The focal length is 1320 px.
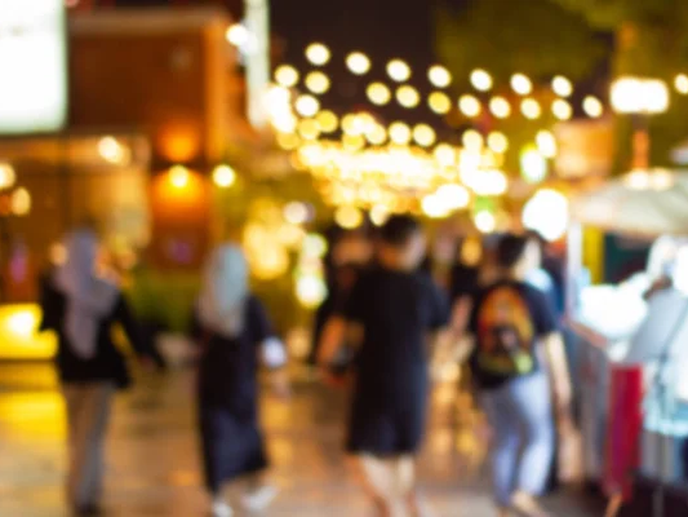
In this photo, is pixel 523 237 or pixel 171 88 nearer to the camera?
pixel 523 237

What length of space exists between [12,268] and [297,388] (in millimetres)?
7095

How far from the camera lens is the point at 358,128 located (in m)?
15.0

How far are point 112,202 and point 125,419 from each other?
891 centimetres

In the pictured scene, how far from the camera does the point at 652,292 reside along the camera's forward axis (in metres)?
7.41

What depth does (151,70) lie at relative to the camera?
21.5 metres

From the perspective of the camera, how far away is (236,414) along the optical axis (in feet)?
27.3

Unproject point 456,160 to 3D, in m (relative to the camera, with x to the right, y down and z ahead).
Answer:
(2.14, -1.85, 25.16)

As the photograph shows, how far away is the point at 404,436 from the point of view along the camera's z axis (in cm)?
665

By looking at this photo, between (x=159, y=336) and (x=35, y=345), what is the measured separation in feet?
7.55

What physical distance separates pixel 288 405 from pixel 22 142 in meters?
8.65

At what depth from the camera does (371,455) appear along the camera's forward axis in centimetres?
664

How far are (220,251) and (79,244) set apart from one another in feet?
3.07

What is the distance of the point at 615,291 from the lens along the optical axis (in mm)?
8721

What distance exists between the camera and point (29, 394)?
15771 mm

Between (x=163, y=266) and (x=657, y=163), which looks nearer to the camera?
(x=657, y=163)

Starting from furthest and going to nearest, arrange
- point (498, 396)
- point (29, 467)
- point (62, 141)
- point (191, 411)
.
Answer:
1. point (62, 141)
2. point (191, 411)
3. point (29, 467)
4. point (498, 396)

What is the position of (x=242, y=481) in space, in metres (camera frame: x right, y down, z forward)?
(-0.72, 1.57, 9.32)

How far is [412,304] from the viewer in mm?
6702

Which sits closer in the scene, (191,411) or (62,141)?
(191,411)

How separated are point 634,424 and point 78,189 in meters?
14.2

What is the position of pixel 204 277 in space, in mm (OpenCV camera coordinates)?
(-875, 117, 8308)

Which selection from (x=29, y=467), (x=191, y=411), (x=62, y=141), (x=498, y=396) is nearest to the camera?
(x=498, y=396)
